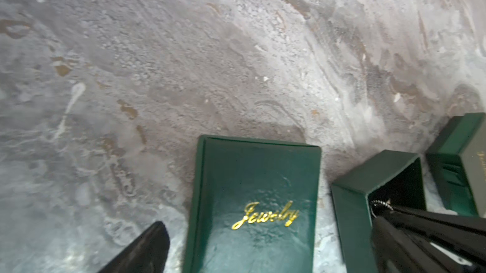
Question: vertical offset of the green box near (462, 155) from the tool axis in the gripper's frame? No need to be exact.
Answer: Move 5 centimetres down.

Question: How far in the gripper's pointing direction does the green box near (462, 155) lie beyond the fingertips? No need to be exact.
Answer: About 11 centimetres.

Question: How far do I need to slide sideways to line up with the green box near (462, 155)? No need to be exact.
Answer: 20 centimetres to the right, approximately.

